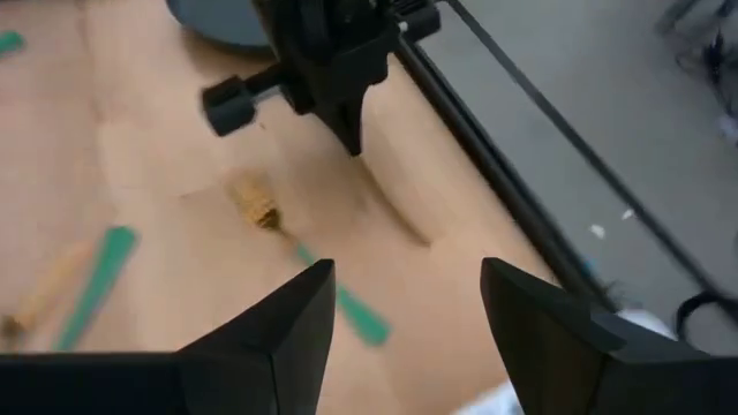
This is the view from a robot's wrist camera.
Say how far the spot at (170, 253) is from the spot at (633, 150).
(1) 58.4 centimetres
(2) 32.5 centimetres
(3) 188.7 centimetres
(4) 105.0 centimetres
3
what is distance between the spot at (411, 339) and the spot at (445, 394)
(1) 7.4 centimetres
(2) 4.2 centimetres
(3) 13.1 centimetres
2
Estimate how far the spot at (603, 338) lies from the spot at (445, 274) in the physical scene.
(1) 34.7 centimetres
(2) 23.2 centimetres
2
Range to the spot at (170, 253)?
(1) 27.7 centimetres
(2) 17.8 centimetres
1
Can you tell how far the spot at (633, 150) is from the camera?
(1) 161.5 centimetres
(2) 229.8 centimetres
1
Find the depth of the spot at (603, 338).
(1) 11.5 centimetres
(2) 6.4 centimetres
2
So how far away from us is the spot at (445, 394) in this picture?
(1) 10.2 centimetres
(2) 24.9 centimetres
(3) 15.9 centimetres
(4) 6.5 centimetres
2
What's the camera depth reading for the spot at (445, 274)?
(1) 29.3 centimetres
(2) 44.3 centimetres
1
